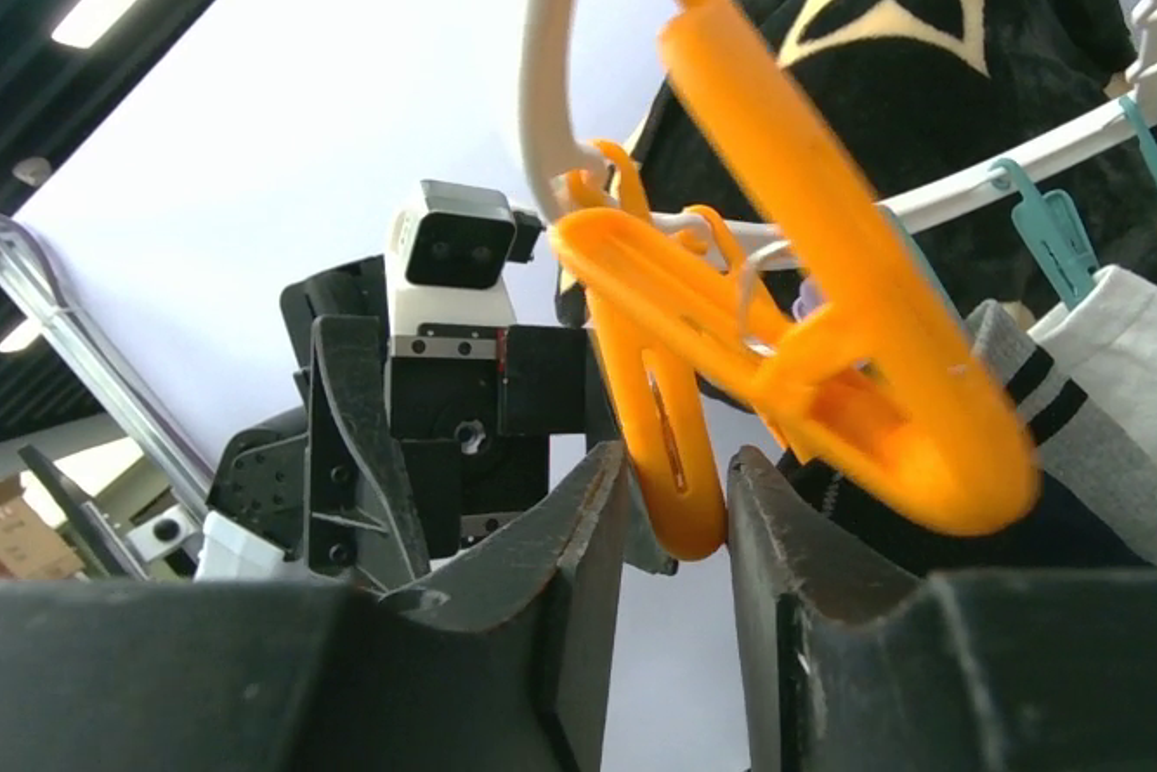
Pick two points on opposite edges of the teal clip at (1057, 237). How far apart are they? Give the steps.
Real size ≈ 6.4 cm
Endpoints: (1012, 162), (1090, 291)
Size in the image = √((1090 − 1012)² + (291 − 162)²) = 151 px
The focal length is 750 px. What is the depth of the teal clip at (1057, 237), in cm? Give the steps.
Depth = focal length × real size ÷ size in the image = 750 × 6.4 ÷ 151 = 31.8 cm
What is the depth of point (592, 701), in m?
0.103
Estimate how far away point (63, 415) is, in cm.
347.9
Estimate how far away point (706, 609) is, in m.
0.776
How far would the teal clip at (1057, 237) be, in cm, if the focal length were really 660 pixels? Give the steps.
Depth = focal length × real size ÷ size in the image = 660 × 6.4 ÷ 151 = 28.0 cm
